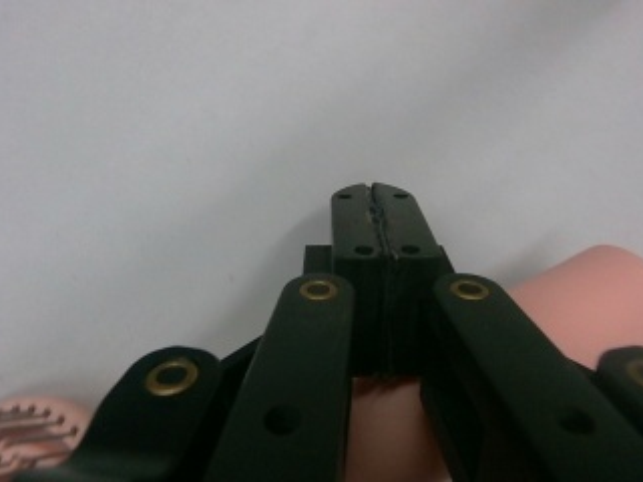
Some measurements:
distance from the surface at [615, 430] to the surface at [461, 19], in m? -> 0.117 meters
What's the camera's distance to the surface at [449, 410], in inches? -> 2.9 inches
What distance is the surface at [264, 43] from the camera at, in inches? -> 5.2 inches
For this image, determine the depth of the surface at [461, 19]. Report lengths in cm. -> 12.6 centimeters
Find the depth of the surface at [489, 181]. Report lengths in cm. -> 11.1 centimeters
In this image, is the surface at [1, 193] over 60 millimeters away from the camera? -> yep
